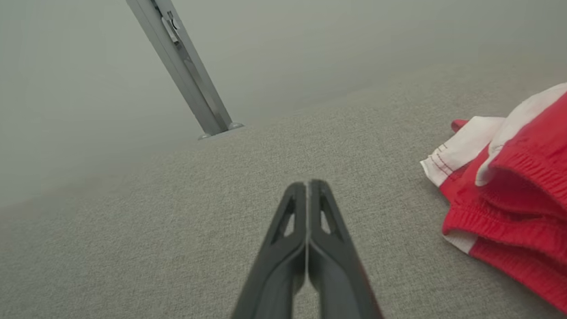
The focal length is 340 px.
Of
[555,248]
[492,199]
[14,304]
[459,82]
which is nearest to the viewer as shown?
[555,248]

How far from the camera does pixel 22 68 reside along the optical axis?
0.716m

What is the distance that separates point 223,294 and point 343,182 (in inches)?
5.26

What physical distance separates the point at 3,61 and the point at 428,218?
862 mm

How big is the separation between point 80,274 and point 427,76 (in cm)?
44.7

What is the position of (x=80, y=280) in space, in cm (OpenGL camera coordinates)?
(-18.4, -11.0, -31.1)

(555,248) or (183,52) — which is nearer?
(555,248)

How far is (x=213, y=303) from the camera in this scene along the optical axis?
0.787ft

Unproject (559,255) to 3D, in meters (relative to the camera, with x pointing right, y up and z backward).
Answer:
(0.131, -0.046, -0.150)

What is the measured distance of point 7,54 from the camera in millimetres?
698

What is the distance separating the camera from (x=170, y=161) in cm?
45.9

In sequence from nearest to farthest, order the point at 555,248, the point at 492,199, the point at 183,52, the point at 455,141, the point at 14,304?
the point at 555,248 < the point at 492,199 < the point at 455,141 < the point at 14,304 < the point at 183,52

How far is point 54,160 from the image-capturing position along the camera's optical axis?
0.855 metres

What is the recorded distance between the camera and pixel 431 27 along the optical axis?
2.137 feet

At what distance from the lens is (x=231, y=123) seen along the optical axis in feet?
2.628

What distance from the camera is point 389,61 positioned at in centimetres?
69.4

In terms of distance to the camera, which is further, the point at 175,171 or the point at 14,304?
the point at 175,171

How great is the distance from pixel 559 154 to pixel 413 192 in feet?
0.353

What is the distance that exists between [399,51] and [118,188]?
57.5 cm

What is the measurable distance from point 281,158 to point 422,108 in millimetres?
161

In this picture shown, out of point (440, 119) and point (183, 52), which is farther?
point (183, 52)

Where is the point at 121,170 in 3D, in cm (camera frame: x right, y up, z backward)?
(-23.4, -1.6, -50.0)

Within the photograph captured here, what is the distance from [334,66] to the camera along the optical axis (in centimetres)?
70.7
